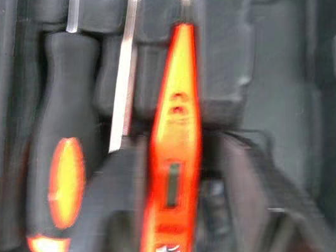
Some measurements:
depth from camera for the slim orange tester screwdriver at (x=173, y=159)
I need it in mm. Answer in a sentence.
Looking through the camera, the slim orange tester screwdriver at (x=173, y=159) is about 88 millimetres away.
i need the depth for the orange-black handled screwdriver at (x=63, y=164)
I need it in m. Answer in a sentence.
The z-distance from the camera to the orange-black handled screwdriver at (x=63, y=164) is 0.08 metres.
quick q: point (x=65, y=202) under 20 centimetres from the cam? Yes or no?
Yes
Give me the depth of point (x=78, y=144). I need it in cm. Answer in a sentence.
The distance between the lens and point (x=78, y=144) is 9 centimetres.
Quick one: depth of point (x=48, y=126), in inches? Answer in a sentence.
The distance between the lens and point (x=48, y=126) is 3 inches.
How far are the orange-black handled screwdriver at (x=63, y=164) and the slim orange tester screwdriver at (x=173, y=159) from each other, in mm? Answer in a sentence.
The Euclidean distance from the orange-black handled screwdriver at (x=63, y=164) to the slim orange tester screwdriver at (x=173, y=159) measures 38 millimetres.
